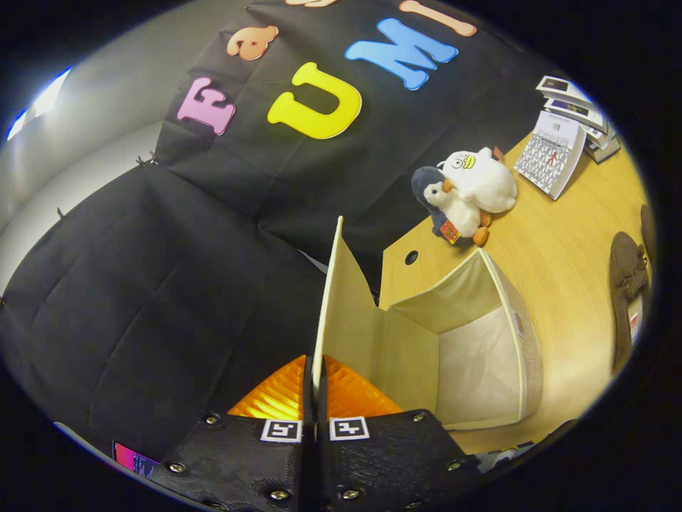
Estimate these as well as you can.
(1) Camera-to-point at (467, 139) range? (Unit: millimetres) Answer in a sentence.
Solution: The photo places the point at (467, 139) at a depth of 622mm.
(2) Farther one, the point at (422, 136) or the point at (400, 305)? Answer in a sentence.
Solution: Of the point at (422, 136) and the point at (400, 305), the more distant from the viewpoint is the point at (422, 136).
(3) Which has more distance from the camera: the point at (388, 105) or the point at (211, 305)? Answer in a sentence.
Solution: Of the point at (211, 305) and the point at (388, 105), the more remote from the camera is the point at (211, 305).
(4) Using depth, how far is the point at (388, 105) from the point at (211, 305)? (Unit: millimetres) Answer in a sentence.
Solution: Taking depth into account, the point at (388, 105) and the point at (211, 305) are 1006mm apart.
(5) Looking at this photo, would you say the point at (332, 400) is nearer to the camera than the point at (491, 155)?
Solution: yep
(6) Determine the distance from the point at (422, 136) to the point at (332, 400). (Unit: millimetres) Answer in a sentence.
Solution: The vector from the point at (422, 136) to the point at (332, 400) has a length of 845mm.
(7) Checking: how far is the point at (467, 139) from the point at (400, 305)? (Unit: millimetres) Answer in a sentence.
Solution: The vector from the point at (467, 139) to the point at (400, 305) has a length of 705mm.
